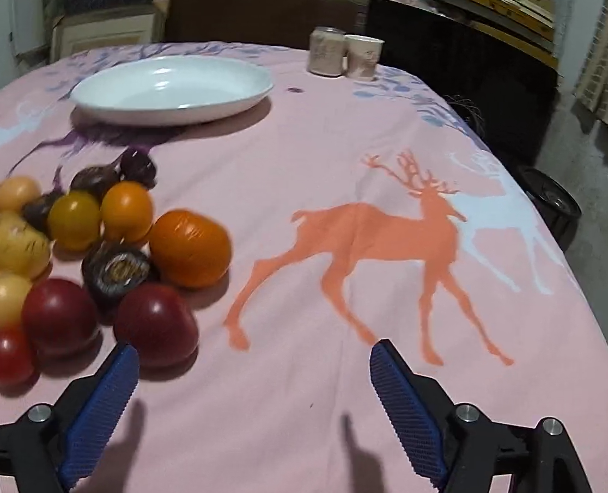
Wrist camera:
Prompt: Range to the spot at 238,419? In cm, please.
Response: 12.8 cm

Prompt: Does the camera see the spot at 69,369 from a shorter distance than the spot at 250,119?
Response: Yes

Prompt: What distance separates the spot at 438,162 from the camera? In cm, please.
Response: 35.2 cm

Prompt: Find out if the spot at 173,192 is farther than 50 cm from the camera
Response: No

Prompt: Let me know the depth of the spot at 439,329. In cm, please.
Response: 18.6 cm

